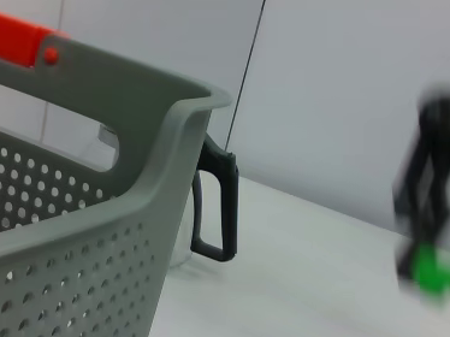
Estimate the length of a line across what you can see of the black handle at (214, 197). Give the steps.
Actual span ≈ 10.0 cm
Edges: (213, 259), (216, 144)
Span in pixels = sqrt((216 - 213)^2 + (259 - 144)^2) = 115 px
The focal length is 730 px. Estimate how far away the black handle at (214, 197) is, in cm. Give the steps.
Depth = focal length * actual span / span in pixels = 730 * 10.0 / 115 = 63.5 cm
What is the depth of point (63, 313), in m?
0.27
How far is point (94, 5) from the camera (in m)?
0.65
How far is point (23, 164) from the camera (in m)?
0.42
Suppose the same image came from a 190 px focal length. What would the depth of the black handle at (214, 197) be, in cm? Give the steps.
Depth = focal length * actual span / span in pixels = 190 * 10.0 / 115 = 16.5 cm
